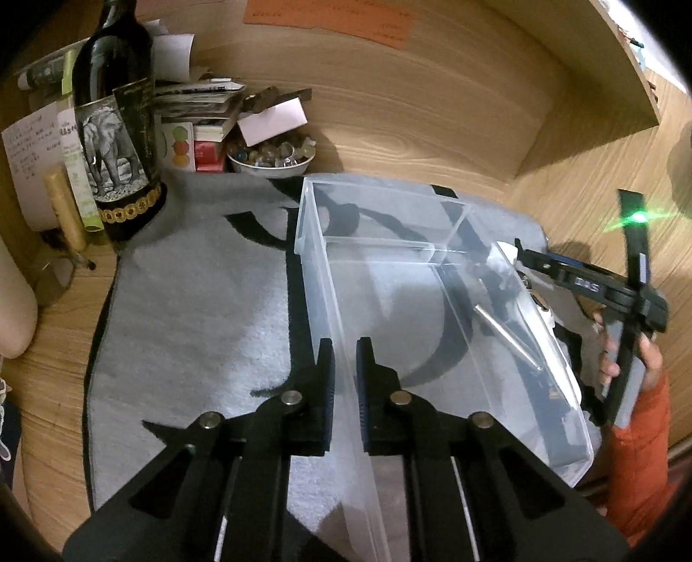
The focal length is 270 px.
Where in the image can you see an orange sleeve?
[640, 432]

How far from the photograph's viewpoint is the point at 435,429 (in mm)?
62

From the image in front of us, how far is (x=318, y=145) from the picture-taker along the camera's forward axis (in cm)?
34.6

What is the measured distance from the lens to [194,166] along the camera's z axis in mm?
223

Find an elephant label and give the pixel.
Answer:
(117, 142)

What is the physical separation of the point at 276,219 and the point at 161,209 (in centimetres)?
11.4

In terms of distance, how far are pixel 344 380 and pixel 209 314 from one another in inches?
4.97

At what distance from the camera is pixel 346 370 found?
10.4cm

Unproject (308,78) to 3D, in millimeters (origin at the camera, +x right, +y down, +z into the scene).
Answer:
(-49, -258, 266)

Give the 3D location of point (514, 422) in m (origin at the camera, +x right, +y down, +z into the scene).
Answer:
(0.144, 0.123, 0.170)

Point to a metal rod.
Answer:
(506,332)

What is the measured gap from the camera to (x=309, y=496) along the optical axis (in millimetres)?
118

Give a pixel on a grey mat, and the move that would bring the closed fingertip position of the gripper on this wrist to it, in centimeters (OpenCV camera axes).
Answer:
(195,302), offset (-11.5, -1.7, 4.9)

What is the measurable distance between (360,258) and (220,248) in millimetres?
129

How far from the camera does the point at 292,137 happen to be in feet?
0.955

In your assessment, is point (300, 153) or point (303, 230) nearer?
point (303, 230)

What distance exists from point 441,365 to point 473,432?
0.148m

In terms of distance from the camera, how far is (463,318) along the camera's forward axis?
0.237 metres

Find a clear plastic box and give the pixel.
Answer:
[319, 276]

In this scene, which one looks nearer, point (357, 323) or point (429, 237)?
point (357, 323)

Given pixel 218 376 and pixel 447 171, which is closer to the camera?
pixel 218 376

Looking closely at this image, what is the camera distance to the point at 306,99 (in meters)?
0.277
